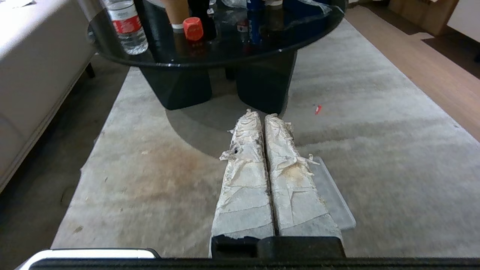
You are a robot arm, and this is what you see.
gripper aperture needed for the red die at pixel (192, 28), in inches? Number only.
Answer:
2.1
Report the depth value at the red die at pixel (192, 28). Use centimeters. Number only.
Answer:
67.9
